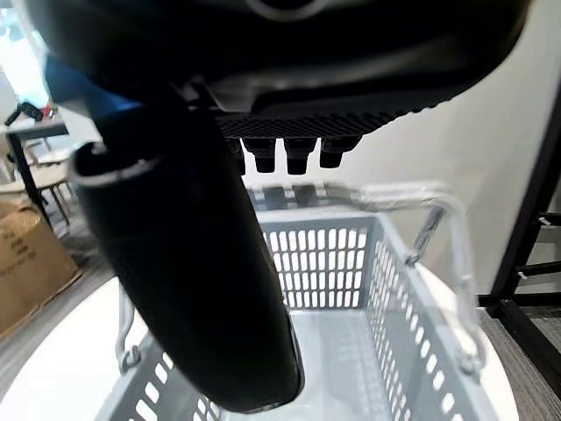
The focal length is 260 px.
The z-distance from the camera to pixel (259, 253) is seven centimetres.
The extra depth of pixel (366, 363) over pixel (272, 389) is twenty-seven centimetres.
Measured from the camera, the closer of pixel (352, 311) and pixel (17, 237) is pixel (352, 311).
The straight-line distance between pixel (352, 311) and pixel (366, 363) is eight centimetres.
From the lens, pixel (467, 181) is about sixty-nine centimetres away.
